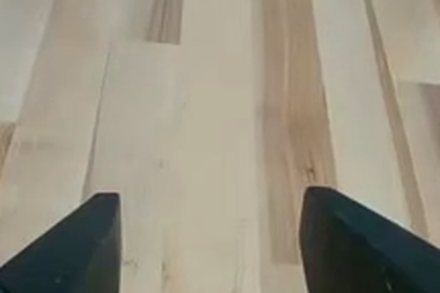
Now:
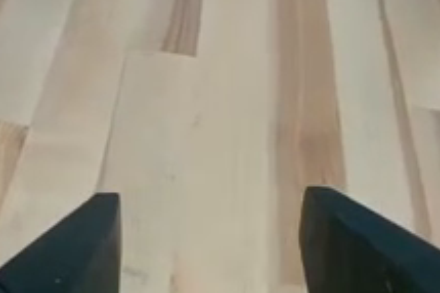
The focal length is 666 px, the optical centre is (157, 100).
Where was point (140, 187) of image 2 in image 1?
[128, 176]
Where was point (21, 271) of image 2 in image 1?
on the gripper
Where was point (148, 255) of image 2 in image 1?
[139, 242]
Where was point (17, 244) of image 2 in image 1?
[8, 240]
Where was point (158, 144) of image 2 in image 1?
[145, 133]
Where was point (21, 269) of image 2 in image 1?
on the gripper
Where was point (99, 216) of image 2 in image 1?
on the gripper
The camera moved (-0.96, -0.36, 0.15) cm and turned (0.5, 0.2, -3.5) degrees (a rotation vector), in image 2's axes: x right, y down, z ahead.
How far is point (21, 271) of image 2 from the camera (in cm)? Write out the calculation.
Match in image 1: it moves with the camera, so can't triangulate
Estimated depth ≈ 7.5 cm
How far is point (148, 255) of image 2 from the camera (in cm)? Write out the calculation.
Match in image 1: (139, 242)
Lens distortion: small
Without the rotation = (139, 242) rotated by (-0.5, -0.2, 3.5) degrees = (128, 247)
Parallax in x = 128 - 148 = -20 px
Pixels from centre = 128 - 157 = -29 px
Depth = (focal length * move right - pixels from centre * move ahead) / parallax = (666 * (-0.96) - (-29) * 0.15) / (-20) = (-639.36 - (-4.35)) / (-20) = -635.01 / (-20) = 31.8 cm
